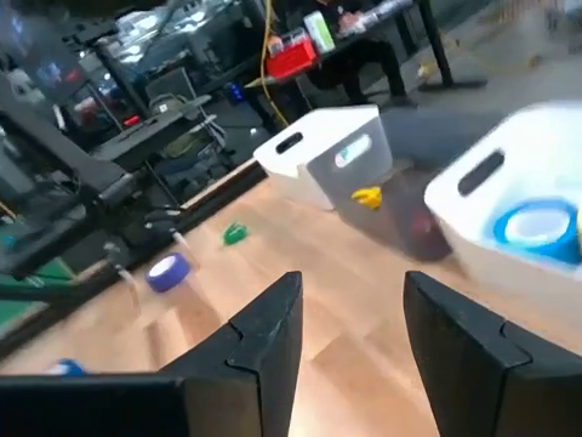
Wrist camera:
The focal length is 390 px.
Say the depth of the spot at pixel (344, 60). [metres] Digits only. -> 3.23
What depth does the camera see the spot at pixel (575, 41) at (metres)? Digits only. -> 2.73
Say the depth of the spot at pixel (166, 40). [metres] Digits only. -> 3.52
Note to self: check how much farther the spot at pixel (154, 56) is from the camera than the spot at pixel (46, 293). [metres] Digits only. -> 2.83
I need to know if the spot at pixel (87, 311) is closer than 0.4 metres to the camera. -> no
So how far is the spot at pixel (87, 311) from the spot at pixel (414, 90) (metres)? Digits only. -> 3.60
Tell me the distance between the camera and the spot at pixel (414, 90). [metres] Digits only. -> 3.63
